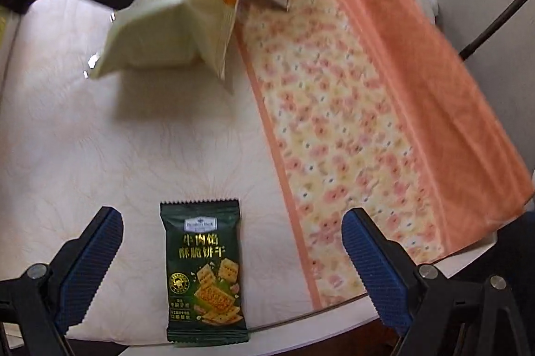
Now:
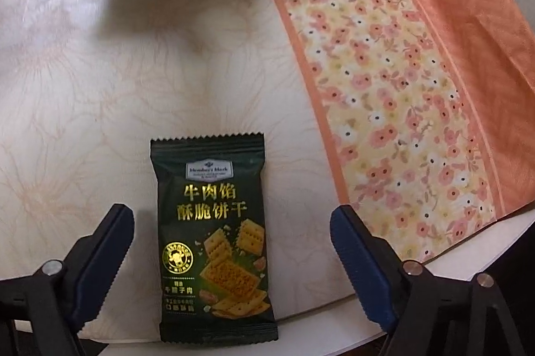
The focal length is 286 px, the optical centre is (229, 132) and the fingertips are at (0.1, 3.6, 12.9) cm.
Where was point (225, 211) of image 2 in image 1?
[211, 252]
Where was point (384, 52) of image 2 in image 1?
[342, 123]
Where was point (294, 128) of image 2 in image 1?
[263, 192]
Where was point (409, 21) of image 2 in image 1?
[370, 89]
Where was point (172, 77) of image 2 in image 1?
[174, 156]
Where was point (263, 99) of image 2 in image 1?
[240, 172]
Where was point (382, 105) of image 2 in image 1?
[336, 169]
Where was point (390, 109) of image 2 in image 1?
[342, 172]
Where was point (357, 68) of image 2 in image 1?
[316, 141]
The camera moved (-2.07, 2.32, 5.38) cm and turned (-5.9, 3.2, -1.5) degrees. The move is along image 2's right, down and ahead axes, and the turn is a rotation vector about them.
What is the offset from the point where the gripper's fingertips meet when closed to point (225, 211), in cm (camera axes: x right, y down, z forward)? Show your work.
Match in image 1: (211, 252)
Lens distortion: small
Corrected for the turn = (211, 252) rotated by (5.9, -3.2, 1.5) degrees = (193, 219)
Parallax in x = 193 − 225 = -32 px
Pixels from centre = 193 − 229 = -36 px
Depth = (focal length × move right − pixels from centre × move ahead) / parallax = (286 × (-2.07) − (-36) × 5.38) / (-32) = (-592.02 − (-193.68)) / (-32) = -398.34 / (-32) = 12.4 cm
Right of the camera = (x − centre x) × depth / focal length = (225 − 229) × 12.4 / 286 = -0.2 cm
Down from the camera = (y − centre y) × depth / focal length = (211 − 132) × 12.4 / 286 = 3.4 cm
Offset = (right, down, depth) − fingertips = (-0.2, 3.4, 12.4) − (0.1, 3.6, 12.9) = (-0.3, -0.2, -0.5) cm
Between the fingers? yes
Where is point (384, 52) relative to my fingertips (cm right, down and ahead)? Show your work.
Match in image 1: (342, 123)
Lens distortion: too large to triangulate
Estimated depth ≈ 14.8 cm
Right of the camera ≈ 9.3 cm
Down from the camera ≈ -4.8 cm
Offset = (right, down, depth) − fingertips = (9.3, -4.8, 14.8) − (0.1, 3.6, 12.9) = (9.2, -8.4, 1.9) cm
Between the fingers? no
